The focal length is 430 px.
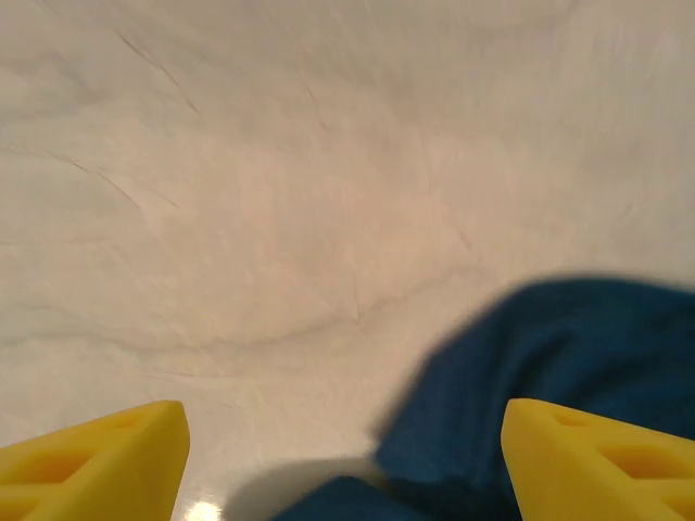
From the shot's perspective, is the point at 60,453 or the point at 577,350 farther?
the point at 577,350

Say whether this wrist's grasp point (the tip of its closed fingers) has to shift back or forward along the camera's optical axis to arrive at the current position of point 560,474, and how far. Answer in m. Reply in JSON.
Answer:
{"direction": "back", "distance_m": 0.022}

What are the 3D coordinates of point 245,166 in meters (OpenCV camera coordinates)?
(-0.046, -0.046, 0.206)

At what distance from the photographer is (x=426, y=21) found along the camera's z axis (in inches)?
8.28

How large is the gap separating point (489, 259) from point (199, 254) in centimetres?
14.4

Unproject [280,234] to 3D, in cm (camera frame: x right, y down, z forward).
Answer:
(-2.9, -1.3, 20.8)

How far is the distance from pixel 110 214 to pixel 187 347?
0.242ft

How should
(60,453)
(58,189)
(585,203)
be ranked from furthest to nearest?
(585,203) > (58,189) > (60,453)

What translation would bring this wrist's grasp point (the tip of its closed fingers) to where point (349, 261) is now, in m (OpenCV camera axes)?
(0.003, -0.036, 0.118)

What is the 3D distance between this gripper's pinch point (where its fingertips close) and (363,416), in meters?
0.129

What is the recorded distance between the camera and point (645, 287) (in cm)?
22.4

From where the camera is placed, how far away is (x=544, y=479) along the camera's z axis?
0.251 ft

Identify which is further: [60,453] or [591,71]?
[591,71]

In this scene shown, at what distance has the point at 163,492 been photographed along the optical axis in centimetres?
8.3

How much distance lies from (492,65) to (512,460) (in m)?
0.192

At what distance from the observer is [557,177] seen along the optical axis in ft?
0.715

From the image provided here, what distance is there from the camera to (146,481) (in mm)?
76

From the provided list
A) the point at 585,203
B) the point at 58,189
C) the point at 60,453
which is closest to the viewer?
the point at 60,453

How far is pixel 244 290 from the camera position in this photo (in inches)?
8.18

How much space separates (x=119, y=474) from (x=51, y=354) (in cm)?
17.0

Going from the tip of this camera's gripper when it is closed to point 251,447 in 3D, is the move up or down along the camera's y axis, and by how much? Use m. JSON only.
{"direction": "down", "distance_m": 0.057}

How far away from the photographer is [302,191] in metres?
0.208

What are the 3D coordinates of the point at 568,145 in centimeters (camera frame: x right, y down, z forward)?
(11.7, -6.0, 21.8)

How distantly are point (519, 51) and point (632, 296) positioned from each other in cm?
14.1

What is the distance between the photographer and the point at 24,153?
198 millimetres

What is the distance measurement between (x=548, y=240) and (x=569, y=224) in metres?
0.014

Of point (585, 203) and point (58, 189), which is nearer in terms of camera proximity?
point (58, 189)
